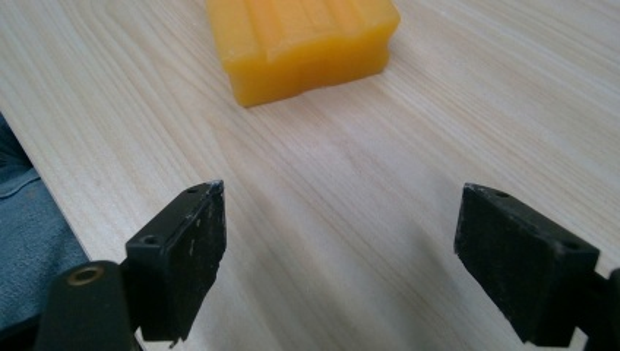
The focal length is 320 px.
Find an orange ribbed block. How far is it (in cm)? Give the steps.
Pixel: (297, 46)
Opposite edges: (218, 53), (388, 53)
Size in pixels = 388 - 218 = 170 px
Physical size ≈ 7.0 cm
Depth = focal length · physical size / size in pixels = 320 · 7.0 / 170 = 13.2 cm
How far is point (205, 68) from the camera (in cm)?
15.3
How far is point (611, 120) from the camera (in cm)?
12.9
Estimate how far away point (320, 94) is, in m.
0.14
